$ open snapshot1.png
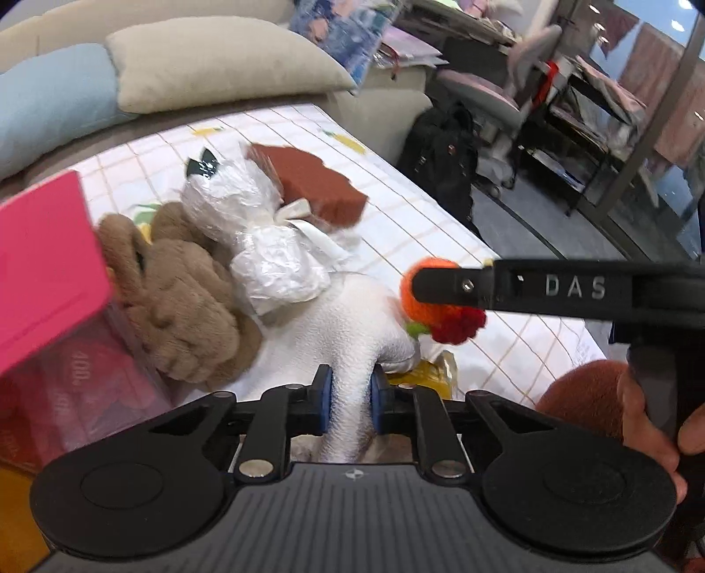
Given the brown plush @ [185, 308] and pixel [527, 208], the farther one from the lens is pixel [527, 208].
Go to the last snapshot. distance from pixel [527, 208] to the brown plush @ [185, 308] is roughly 158.3 centimetres
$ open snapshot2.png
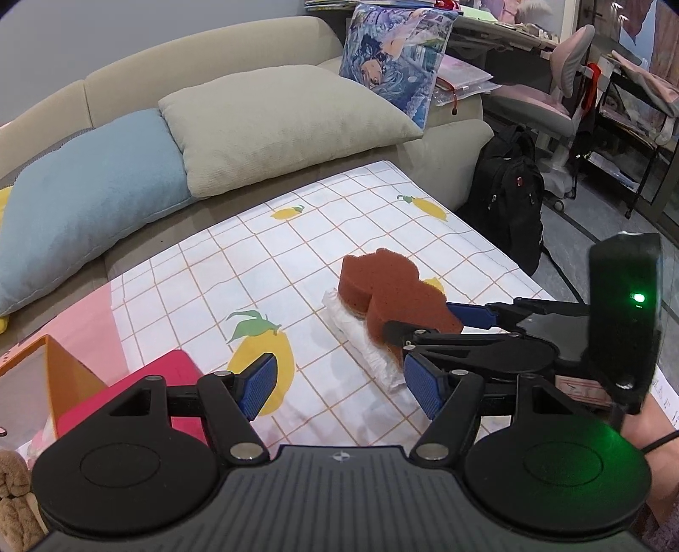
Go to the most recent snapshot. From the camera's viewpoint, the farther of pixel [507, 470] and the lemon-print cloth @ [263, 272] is the lemon-print cloth @ [263, 272].
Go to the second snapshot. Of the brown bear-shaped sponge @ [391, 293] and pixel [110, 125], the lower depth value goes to the brown bear-shaped sponge @ [391, 293].
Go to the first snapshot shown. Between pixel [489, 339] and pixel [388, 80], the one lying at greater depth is pixel [388, 80].
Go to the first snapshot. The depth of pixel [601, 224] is 152.3 centimetres.
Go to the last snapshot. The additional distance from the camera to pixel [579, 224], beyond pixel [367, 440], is 83.8 centimetres.
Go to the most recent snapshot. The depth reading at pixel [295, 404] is 26.8 centimetres.
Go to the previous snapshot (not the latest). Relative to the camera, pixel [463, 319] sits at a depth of 16.8 centimetres.
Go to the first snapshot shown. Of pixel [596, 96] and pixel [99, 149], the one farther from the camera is pixel [596, 96].
